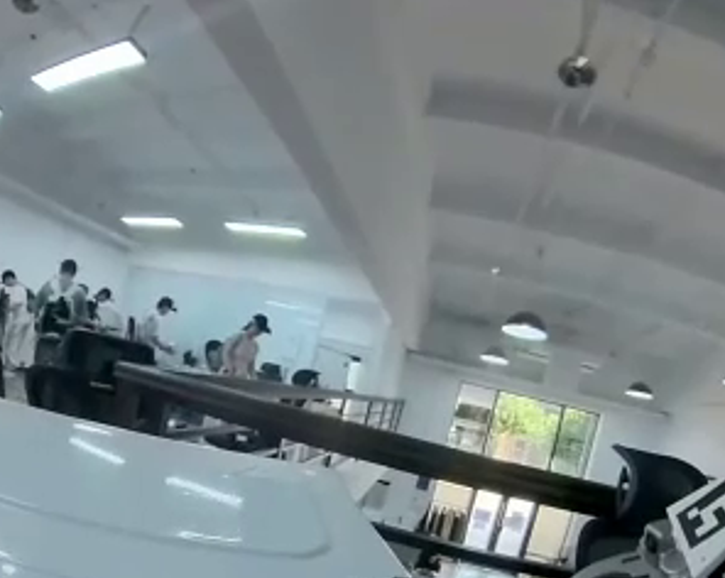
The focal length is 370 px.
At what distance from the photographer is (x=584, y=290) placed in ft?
15.494

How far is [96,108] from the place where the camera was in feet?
13.124

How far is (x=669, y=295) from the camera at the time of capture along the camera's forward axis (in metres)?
4.268

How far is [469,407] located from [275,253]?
3.716 m

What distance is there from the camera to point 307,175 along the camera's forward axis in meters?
2.148

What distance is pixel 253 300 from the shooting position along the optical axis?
5.561 metres

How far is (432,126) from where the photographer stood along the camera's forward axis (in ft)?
11.650

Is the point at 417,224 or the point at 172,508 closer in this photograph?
the point at 172,508

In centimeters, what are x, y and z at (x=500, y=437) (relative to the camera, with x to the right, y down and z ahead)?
(207.5, 214.7, 494.9)

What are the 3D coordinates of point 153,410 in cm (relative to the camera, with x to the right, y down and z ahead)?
(-64.9, 34.0, 101.7)

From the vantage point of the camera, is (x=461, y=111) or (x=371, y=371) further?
(x=371, y=371)

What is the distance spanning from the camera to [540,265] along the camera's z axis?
4.934 m

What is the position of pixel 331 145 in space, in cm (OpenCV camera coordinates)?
(-16.0, -74.3, 194.8)

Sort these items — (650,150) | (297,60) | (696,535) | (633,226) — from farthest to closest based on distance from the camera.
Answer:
(633,226) → (650,150) → (297,60) → (696,535)

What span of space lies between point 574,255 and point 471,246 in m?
1.382

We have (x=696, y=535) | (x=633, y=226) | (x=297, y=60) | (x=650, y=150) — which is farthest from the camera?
(x=633, y=226)

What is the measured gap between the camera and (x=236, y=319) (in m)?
5.525

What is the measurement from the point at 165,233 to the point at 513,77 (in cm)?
544.8

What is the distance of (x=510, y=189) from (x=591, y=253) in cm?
139.0

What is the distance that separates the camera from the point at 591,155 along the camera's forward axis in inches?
125.37

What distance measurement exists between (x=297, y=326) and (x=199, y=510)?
5.248 m

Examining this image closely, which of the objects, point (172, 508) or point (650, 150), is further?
point (650, 150)

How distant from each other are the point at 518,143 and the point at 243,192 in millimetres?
3634
